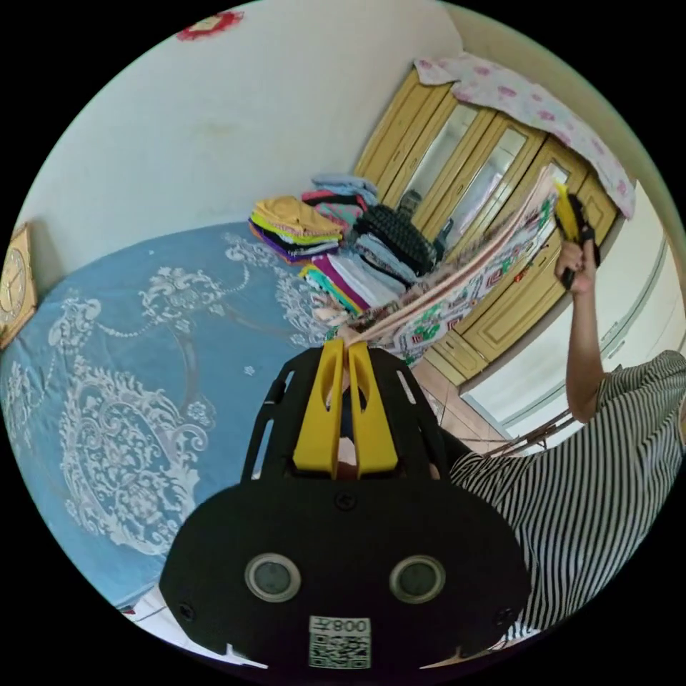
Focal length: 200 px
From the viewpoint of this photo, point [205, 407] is 1.5 ft away.
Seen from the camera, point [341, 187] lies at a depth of 4.1 ft.
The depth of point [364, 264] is 4.2 ft.
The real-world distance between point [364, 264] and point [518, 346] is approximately 5.4 ft.
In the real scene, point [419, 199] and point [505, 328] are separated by 4.7 ft, point to point.
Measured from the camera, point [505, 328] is 5.0 ft away.
